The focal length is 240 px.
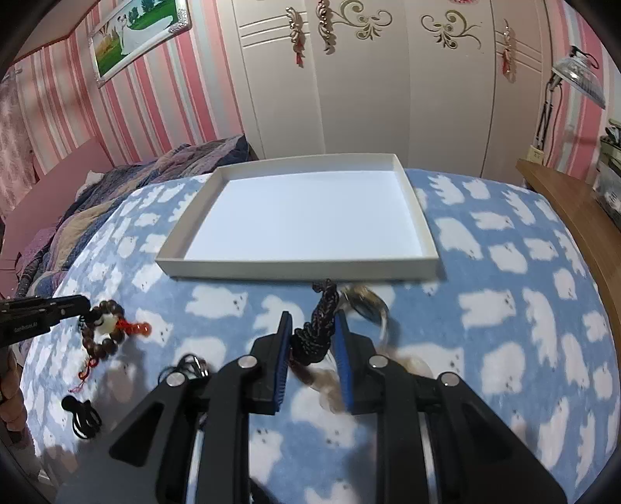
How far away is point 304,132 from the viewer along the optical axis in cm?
101.2

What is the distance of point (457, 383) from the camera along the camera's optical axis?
5.7cm

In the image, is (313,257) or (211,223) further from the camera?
(211,223)

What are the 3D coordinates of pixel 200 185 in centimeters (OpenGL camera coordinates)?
(-23.0, 14.5, -44.3)

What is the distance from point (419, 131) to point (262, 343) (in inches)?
43.84

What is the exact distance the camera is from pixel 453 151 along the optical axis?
900 mm

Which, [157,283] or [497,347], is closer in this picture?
[497,347]

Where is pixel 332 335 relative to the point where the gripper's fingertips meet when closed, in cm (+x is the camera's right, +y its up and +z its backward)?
(1.0, -0.5, 1.1)

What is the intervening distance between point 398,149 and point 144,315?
111.7 cm

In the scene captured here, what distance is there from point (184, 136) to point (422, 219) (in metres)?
2.139

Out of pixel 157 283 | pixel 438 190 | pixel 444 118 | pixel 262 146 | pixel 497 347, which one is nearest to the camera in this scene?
pixel 497 347

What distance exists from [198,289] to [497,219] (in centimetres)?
42.2

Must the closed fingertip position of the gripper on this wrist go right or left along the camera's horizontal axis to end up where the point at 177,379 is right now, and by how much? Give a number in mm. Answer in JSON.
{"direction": "left", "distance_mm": 44}

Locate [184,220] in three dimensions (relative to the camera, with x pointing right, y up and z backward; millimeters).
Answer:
(-189, 52, -318)

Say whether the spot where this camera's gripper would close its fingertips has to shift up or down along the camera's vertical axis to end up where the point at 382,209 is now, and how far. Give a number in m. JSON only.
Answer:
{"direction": "up", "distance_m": 0.100}

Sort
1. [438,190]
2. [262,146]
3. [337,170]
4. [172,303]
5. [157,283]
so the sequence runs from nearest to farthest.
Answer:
1. [172,303]
2. [157,283]
3. [438,190]
4. [337,170]
5. [262,146]

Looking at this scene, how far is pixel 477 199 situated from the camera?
31.1 cm

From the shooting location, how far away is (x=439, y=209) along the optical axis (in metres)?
0.303

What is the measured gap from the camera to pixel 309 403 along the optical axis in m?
0.168

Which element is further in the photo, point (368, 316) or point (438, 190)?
point (438, 190)

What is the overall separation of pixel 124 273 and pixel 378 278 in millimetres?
370

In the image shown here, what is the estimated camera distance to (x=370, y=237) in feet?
0.936

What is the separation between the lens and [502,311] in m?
0.187

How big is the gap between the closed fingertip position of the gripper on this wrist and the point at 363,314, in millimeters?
98

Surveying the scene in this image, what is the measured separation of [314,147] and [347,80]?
0.370 m

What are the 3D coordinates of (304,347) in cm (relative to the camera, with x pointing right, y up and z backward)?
(-0.3, -4.7, -11.5)

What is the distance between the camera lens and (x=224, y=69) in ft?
4.096
